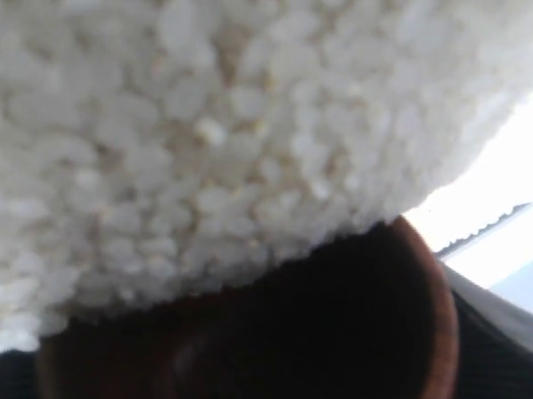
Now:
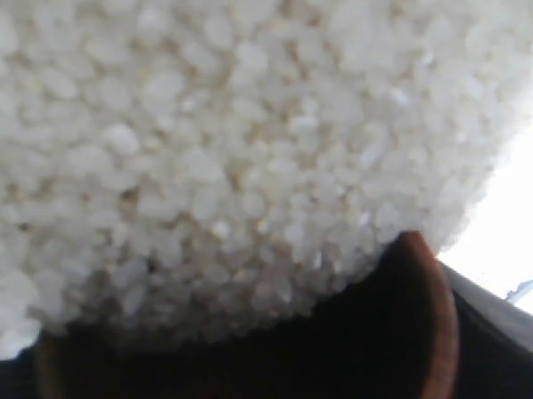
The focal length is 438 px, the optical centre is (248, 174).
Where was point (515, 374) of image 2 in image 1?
on the gripper
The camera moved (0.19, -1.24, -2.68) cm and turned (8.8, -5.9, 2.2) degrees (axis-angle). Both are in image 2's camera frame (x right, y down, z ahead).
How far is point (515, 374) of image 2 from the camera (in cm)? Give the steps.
Match in image 1: it moves with the camera, so can't triangulate
Estimated depth ≈ 7.1 cm
